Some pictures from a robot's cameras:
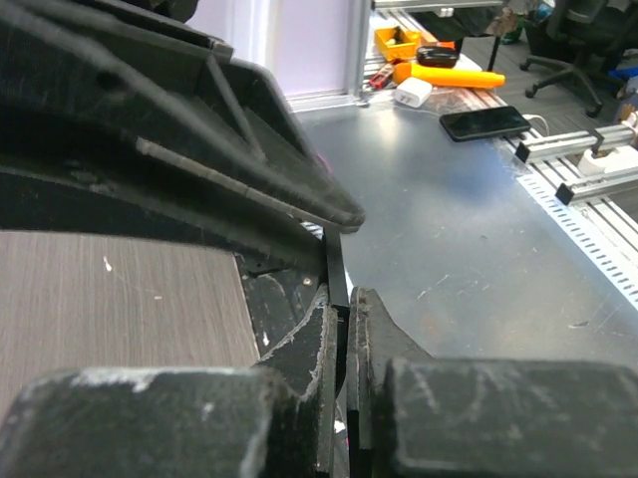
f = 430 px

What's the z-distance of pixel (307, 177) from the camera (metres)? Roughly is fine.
0.14 m

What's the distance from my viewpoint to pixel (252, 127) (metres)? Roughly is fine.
0.15 m

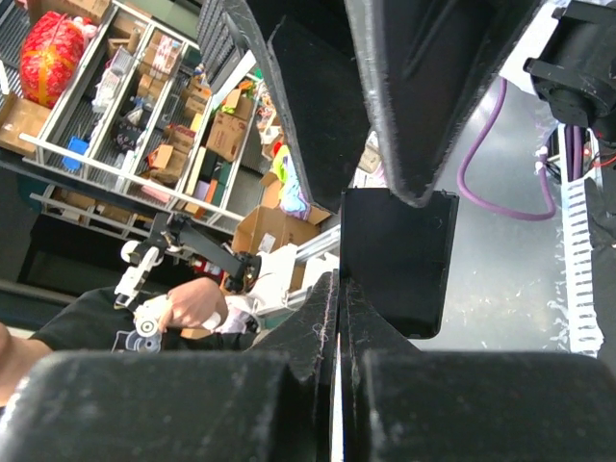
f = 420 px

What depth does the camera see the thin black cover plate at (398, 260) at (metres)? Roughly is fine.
0.13 m

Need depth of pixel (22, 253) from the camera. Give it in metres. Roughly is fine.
3.98 m

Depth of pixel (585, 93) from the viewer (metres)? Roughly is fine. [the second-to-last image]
2.53 m

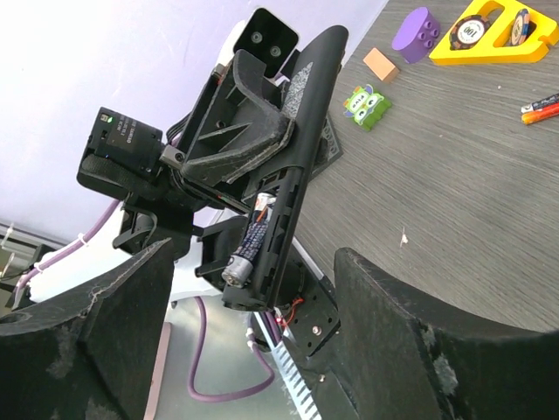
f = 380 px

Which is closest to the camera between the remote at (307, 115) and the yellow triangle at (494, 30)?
the remote

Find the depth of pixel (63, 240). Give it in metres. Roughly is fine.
0.68 m

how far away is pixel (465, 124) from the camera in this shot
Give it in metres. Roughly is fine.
0.42 m

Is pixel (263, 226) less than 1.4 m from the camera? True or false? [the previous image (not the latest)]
false

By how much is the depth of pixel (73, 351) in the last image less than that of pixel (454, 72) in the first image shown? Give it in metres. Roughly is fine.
0.80 m

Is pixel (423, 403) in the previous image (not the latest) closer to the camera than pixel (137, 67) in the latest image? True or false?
true

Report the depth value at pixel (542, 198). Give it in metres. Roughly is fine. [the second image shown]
0.46 m

